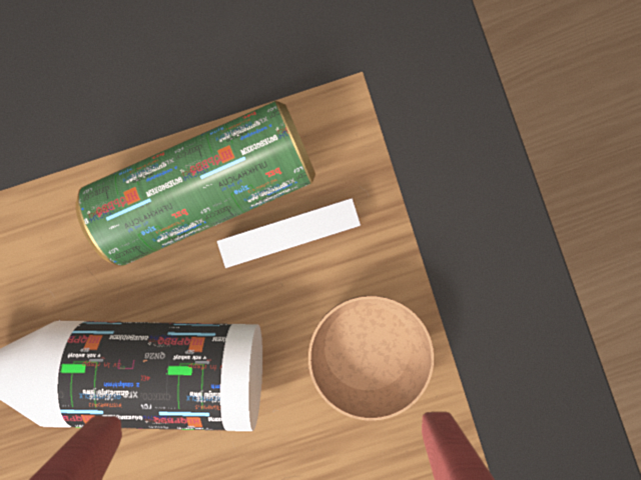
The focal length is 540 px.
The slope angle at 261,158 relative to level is 11°.
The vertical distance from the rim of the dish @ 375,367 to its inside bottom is 1.1in.
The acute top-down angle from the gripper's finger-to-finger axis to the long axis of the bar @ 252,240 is 17°.
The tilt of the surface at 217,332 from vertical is 20°.
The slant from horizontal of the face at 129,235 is 32°.
